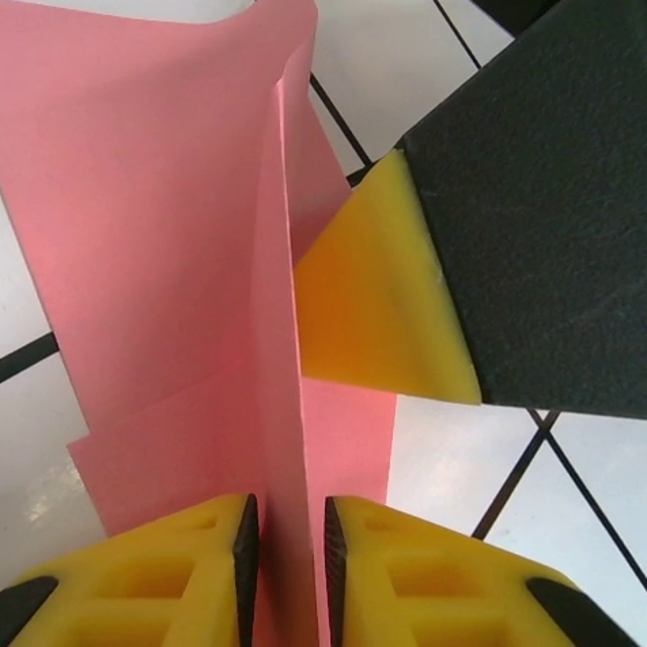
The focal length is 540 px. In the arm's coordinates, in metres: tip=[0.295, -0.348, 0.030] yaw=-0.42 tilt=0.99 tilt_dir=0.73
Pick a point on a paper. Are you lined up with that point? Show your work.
Paper: pixel (165, 226)
Spot straight below the gripper: (235, 525)
Offset right in the picture ≈ -0.021 m
Offset up in the picture ≈ 0.065 m
Picture right, in the arm's axes = (cos(yaw), sin(yaw)) = (cos(-0.42), sin(-0.42)) = (0.913, -0.408)
Picture up, in the arm's axes = (-sin(yaw), cos(yaw)) = (0.408, 0.913)
Move = offset right * picture right + offset up * picture up = -0.021 * (0.913, -0.408) + 0.065 * (0.408, 0.913) = (0.007, 0.068) m
New position = tip + move = (0.295, -0.348) + (0.007, 0.068) = (0.302, -0.280) m
Length of the move = sqrt(0.007^2 + 0.068^2) = 0.068 m
Lined up (within 0.02 m)? 0.068 >= 0.02, so no
